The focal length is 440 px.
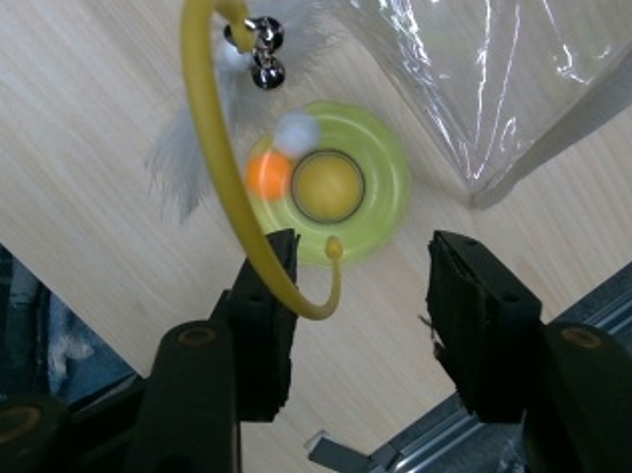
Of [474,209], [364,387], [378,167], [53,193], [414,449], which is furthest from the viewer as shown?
[414,449]

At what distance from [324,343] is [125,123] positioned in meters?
0.188

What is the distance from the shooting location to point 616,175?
298 mm

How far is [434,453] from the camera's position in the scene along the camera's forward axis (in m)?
1.130

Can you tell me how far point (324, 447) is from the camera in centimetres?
31.9

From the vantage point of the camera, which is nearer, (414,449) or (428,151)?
(428,151)

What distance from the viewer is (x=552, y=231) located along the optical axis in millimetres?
302

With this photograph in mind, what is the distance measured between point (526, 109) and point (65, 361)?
349 mm

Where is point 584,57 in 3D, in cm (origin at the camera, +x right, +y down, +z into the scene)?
(17.3, -11.5, 27.4)

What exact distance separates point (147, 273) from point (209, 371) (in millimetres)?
232

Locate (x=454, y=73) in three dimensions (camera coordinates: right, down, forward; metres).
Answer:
(0.086, -0.101, 0.268)

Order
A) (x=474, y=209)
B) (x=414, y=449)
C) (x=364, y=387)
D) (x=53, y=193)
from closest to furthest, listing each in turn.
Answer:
1. (x=53, y=193)
2. (x=474, y=209)
3. (x=364, y=387)
4. (x=414, y=449)

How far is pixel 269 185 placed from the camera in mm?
218

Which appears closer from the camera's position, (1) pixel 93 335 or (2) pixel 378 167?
(2) pixel 378 167

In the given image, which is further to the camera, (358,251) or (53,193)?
(53,193)

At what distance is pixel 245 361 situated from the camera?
7.6 centimetres

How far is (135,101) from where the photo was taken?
0.822ft

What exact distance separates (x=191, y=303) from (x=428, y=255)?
16.0 centimetres

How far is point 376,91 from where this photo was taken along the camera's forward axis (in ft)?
0.869

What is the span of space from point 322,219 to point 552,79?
0.606 feet

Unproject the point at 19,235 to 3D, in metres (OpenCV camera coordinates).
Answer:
(-0.176, -0.001, 0.262)

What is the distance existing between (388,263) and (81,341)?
21.3cm

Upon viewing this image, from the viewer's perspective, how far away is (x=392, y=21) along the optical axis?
25.5 centimetres
